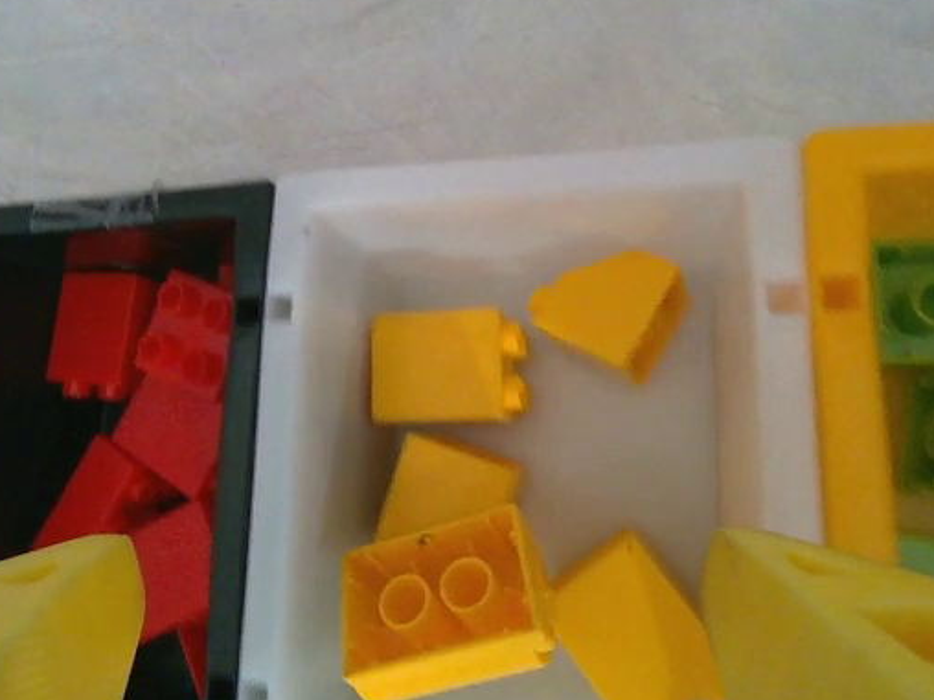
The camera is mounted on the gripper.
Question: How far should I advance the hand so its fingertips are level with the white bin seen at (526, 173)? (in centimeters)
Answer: Roughly 9.4 centimeters.

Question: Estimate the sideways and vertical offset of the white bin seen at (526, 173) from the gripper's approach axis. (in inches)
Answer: You'd move 1.0 inches right and 1.0 inches up.

